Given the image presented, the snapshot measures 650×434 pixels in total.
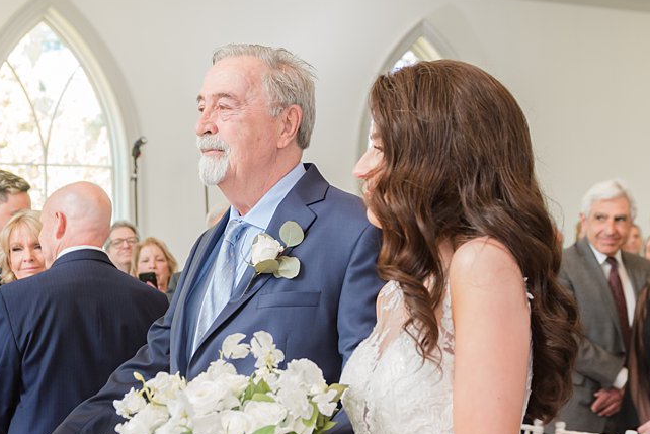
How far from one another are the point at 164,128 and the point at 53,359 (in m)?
6.23

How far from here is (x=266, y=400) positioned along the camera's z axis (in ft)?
5.29

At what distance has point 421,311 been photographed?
1786 millimetres

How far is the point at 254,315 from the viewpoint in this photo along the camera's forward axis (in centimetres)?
223

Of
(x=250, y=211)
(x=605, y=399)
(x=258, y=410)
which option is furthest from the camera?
(x=605, y=399)

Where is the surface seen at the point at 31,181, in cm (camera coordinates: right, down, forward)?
(-231, -28, 885)

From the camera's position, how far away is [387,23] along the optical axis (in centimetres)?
1028

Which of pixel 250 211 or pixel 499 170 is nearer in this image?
pixel 499 170

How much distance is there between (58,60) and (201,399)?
25.4 feet

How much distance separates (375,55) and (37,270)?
6711 millimetres

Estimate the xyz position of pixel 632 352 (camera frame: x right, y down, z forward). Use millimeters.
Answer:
(1212, 544, 4703)

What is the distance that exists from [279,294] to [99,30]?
711 centimetres

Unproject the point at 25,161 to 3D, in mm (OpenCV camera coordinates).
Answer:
(-2359, -444, 8831)

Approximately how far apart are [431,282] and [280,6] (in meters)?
8.18

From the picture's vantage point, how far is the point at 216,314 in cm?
236

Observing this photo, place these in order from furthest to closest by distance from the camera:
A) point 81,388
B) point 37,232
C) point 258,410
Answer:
1. point 37,232
2. point 81,388
3. point 258,410

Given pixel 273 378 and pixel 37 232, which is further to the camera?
pixel 37 232

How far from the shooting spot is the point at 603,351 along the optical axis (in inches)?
204

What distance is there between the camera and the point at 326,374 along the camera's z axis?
223 cm

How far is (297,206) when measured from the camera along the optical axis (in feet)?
7.74

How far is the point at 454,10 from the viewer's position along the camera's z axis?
10645 mm

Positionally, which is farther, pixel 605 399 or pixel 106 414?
pixel 605 399

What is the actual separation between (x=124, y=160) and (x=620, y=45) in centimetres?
528
